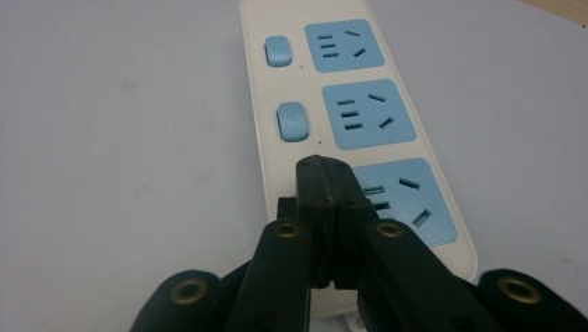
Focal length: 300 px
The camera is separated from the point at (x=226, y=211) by 14 cm.
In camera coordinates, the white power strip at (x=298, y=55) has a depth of 14 cm.
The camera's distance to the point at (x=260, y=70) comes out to 14 cm.
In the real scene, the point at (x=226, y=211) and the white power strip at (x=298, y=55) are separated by 8 cm, point to point.
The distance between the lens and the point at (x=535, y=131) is 16 cm.
